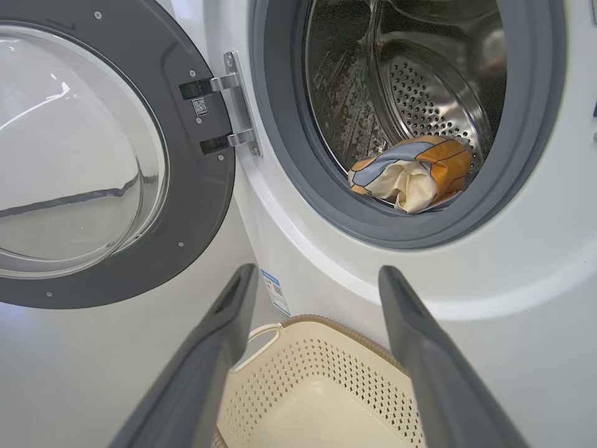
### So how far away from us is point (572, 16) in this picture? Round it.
14 cm

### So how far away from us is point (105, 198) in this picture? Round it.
39 cm

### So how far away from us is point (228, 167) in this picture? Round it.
44 cm

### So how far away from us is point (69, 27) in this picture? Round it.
31 cm

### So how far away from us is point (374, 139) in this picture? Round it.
55 cm

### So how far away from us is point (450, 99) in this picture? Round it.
49 cm

